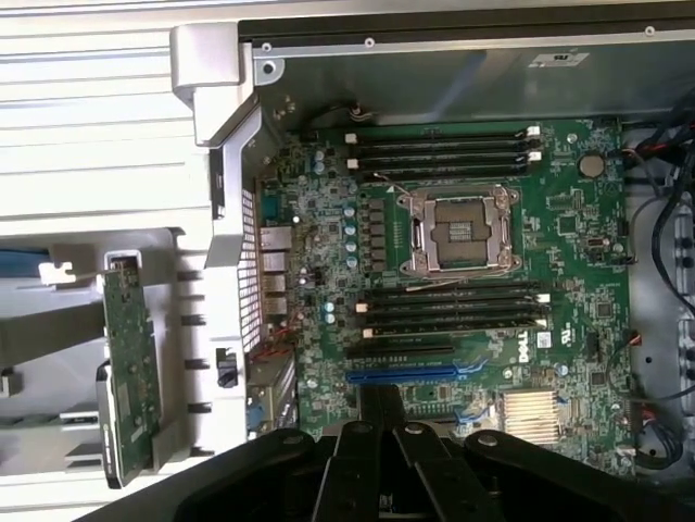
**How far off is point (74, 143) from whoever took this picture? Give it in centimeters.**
37.6

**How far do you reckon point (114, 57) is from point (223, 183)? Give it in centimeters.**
25.1

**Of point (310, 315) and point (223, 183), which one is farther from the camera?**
point (310, 315)

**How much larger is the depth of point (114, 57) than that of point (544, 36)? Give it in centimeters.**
16.1

